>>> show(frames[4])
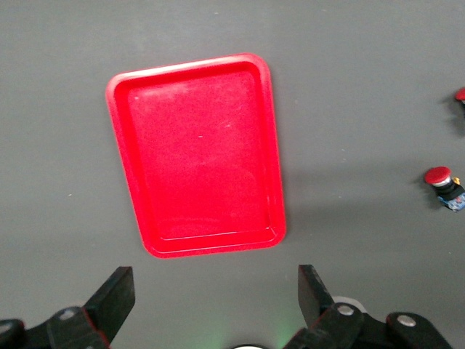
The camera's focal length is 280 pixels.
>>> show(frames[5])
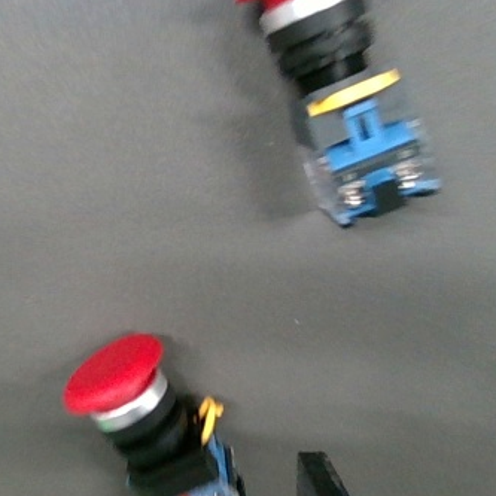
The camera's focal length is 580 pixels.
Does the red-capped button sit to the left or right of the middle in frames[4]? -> right
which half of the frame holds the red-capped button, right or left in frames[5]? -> left
